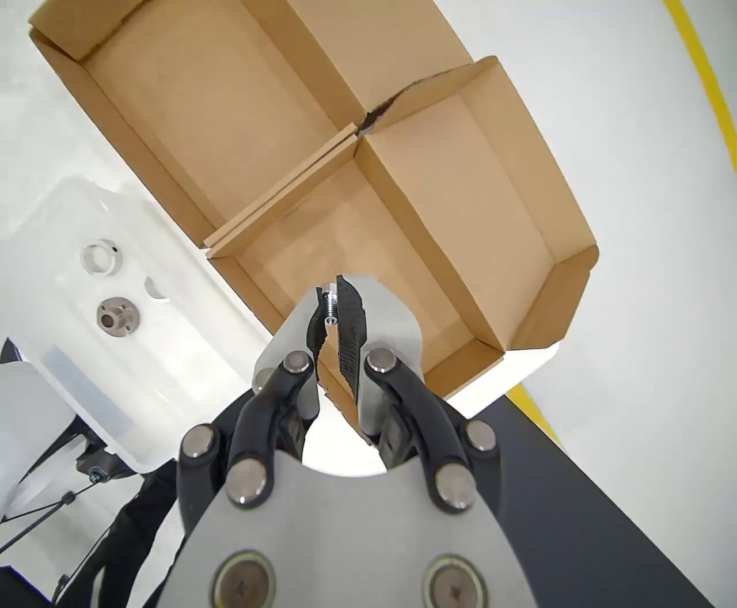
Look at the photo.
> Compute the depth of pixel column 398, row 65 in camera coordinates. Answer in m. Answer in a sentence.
The camera is separated from pixel column 398, row 65 by 0.325 m.
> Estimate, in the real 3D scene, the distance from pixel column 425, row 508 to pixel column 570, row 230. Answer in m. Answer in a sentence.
Going straight from pixel column 425, row 508 to pixel column 570, row 230 covers 0.504 m.
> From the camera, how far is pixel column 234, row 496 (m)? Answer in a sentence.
Pixel column 234, row 496 has a depth from the camera of 0.053 m.
